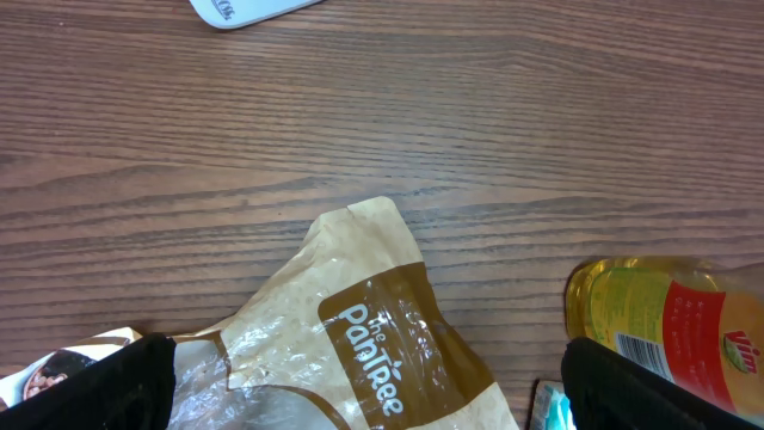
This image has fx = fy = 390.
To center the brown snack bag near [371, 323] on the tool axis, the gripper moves 0.003 m to the left and 0.049 m down.
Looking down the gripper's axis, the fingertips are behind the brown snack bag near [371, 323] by 0.070 m.
